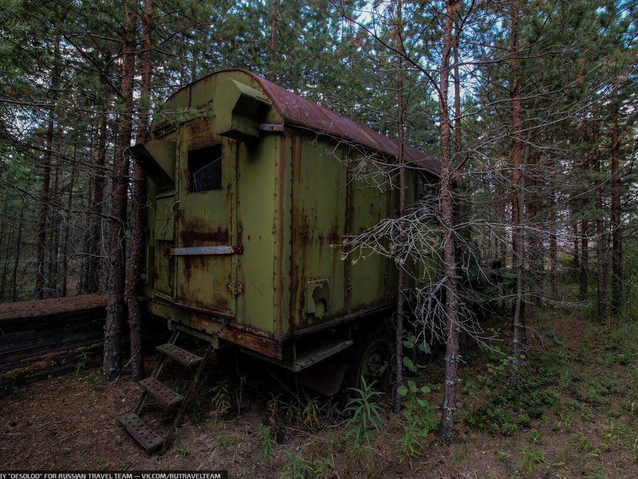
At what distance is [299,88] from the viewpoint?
6471 millimetres

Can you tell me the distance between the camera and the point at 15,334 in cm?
405

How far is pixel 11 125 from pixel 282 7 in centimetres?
543

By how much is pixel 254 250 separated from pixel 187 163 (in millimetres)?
1638

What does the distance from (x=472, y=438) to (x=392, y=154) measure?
3.48m

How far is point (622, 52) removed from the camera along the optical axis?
9.63ft

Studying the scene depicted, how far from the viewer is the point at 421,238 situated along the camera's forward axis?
271 cm

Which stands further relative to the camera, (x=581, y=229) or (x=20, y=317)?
(x=581, y=229)

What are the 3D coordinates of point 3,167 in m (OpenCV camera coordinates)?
(-4.88, -1.12, 4.85)

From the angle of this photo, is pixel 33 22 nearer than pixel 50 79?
Yes

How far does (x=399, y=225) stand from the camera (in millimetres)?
3072

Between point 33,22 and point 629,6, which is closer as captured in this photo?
point 33,22

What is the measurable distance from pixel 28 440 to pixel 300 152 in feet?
13.1

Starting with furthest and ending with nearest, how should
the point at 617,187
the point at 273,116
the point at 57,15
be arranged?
1. the point at 617,187
2. the point at 57,15
3. the point at 273,116

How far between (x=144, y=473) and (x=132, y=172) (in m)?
3.73

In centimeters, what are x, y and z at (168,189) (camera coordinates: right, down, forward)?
(-197, -65, 402)

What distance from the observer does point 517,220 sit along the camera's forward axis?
14.9 feet

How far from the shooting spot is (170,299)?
3810 mm

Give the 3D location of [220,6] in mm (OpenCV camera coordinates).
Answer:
(-1611, -3834, 5018)

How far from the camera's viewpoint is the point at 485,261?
7228 mm

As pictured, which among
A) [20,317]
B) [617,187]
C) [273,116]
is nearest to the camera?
[273,116]

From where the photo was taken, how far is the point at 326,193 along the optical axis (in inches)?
125

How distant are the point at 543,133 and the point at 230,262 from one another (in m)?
6.30
